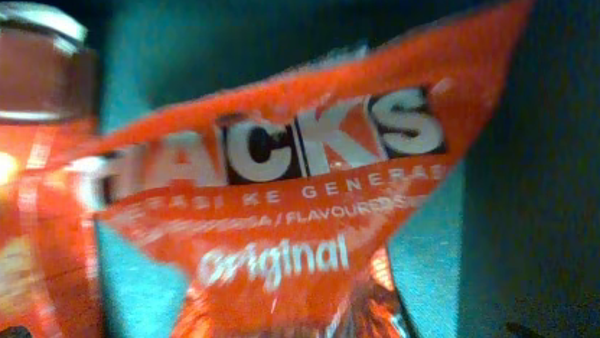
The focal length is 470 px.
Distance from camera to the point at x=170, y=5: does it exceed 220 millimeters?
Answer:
No.
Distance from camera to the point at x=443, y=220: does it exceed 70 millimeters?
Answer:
Yes.
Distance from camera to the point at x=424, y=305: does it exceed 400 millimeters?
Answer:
No.
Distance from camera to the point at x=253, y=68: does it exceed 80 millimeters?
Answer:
Yes.
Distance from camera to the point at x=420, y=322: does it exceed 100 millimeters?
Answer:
Yes.
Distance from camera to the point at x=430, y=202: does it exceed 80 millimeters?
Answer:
Yes.
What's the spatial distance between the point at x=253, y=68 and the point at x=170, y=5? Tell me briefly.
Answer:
Best guess: 33 millimeters.
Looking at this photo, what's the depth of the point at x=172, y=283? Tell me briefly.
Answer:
That's 159 millimeters.
